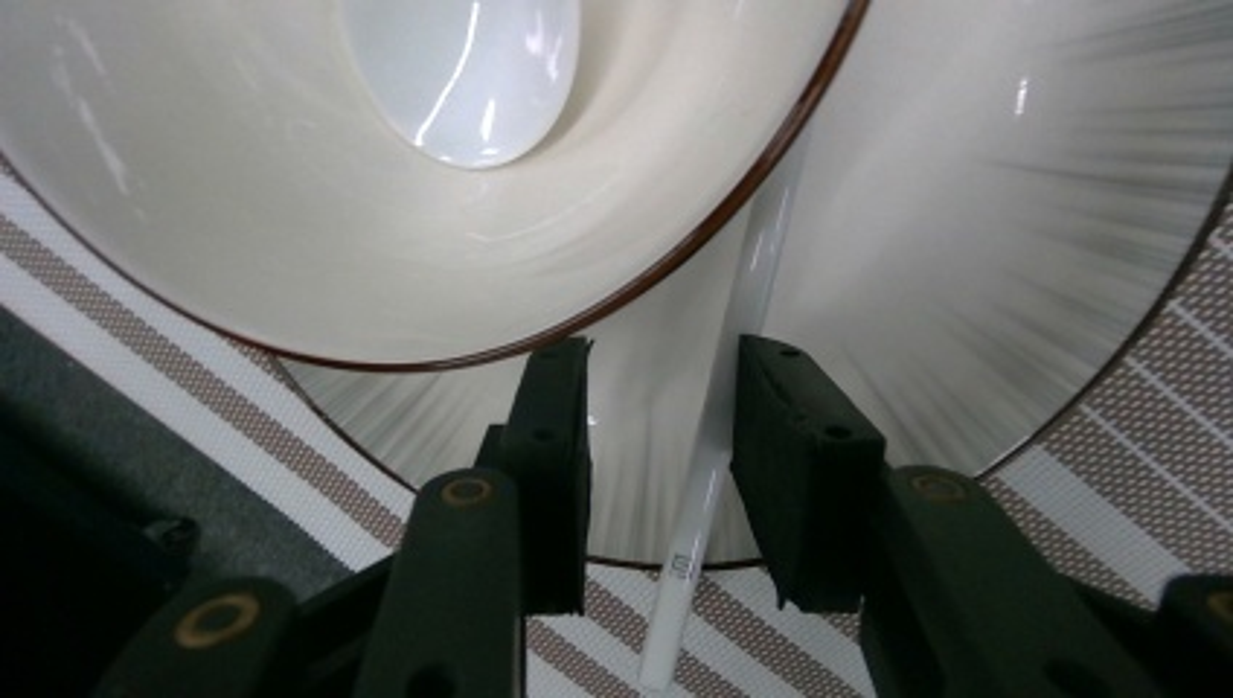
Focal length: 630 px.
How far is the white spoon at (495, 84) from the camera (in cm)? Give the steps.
Actual size ≈ 3.8 cm
Endpoints: (367, 84), (571, 84)
Apparent size = 571 − 367 = 204 px
Depth = focal length × actual size / apparent size = 630 × 3.8 / 204 = 11.7 cm
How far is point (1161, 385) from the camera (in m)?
0.133
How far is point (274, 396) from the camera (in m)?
0.177
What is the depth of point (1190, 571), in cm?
14.4
